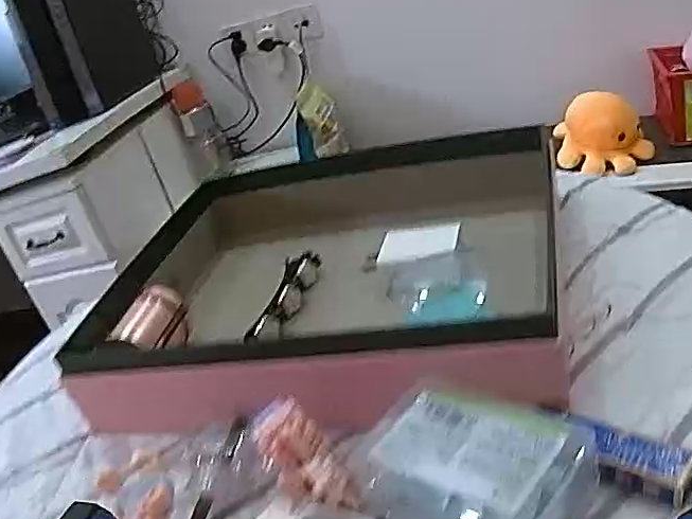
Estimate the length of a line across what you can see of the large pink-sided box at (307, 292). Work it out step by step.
Physical size ≈ 29.9 cm
Opposite edges: (84, 317), (555, 265)
Size in the image = √((555 - 84)² + (317 - 265)²) = 474 px
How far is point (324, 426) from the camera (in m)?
0.33
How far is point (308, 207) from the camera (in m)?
0.52
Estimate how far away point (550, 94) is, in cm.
141.0
